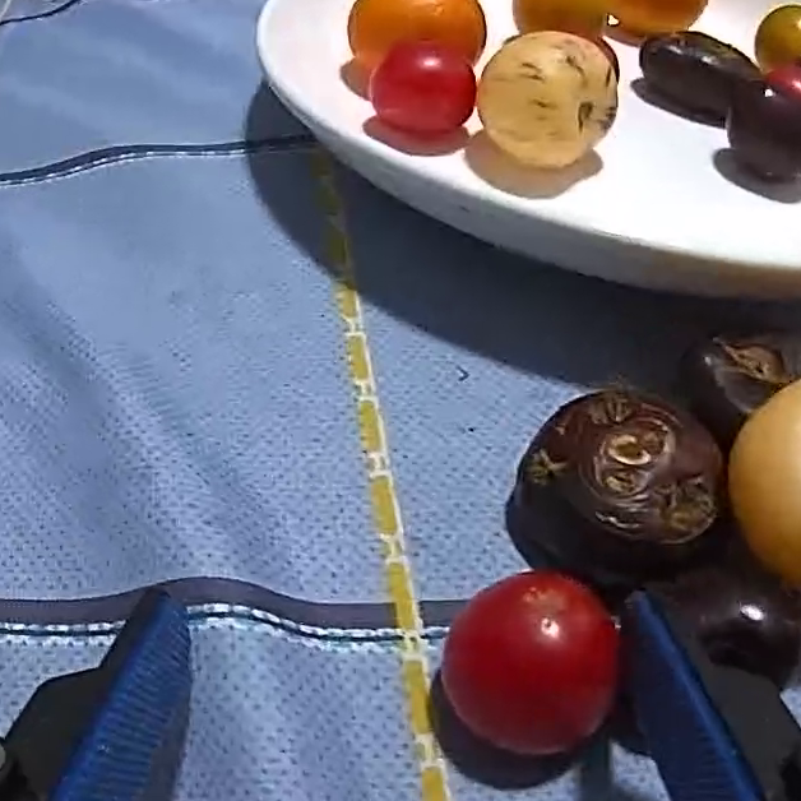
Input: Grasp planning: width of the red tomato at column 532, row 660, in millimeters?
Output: 28 mm
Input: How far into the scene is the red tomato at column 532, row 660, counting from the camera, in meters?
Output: 0.112 m
